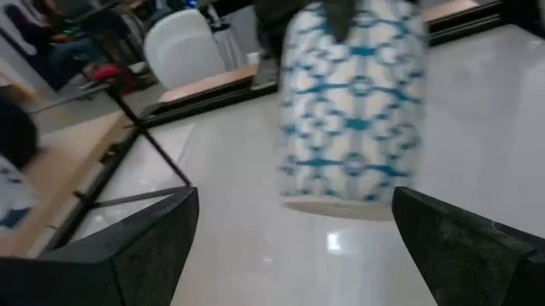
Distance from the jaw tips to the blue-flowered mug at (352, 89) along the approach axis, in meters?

~0.037 meters

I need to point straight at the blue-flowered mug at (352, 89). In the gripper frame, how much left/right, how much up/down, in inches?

right by 1.1 inches / up by 1.6 inches

